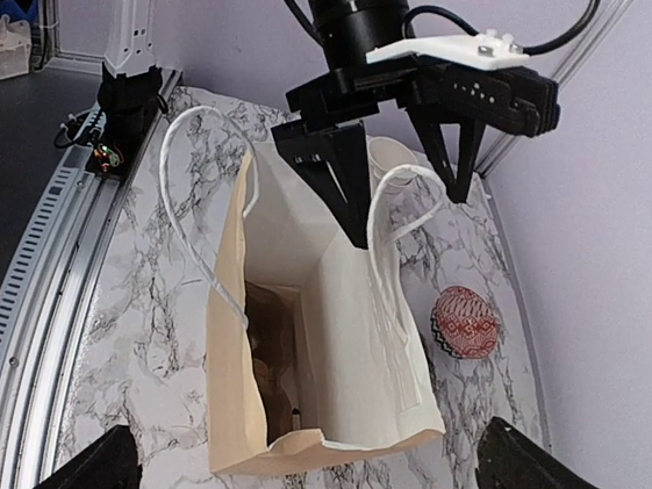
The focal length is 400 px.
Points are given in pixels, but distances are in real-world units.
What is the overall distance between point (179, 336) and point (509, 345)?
53.9cm

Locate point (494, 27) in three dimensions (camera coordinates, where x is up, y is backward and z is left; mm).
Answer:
(425, -663, -335)

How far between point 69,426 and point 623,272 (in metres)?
0.802

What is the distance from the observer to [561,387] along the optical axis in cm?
59.0

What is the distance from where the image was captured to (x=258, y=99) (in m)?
0.800

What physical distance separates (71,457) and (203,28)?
2.367 feet

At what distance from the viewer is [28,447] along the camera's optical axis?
30.7cm

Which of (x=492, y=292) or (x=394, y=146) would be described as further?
(x=492, y=292)

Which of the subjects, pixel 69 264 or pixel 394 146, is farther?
pixel 394 146

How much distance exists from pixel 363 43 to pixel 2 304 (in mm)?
487

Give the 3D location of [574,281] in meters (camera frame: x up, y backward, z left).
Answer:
(-0.065, -0.626, -0.448)

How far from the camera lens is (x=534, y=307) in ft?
2.318

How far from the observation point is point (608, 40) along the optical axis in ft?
1.985

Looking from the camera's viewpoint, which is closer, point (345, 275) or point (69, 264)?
point (345, 275)

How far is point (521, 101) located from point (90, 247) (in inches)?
20.06

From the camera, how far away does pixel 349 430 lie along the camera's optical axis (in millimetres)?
326

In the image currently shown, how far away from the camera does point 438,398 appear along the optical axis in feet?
1.741

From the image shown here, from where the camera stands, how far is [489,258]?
29.38 inches

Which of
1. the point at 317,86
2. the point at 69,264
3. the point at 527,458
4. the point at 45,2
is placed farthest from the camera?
the point at 45,2

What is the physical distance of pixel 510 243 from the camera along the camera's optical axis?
2.642 ft

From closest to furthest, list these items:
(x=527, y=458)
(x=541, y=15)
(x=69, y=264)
(x=527, y=458)
(x=69, y=264)
(x=541, y=15)

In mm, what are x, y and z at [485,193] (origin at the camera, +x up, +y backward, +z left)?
(118, -873, -368)

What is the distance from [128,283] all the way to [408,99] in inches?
15.98
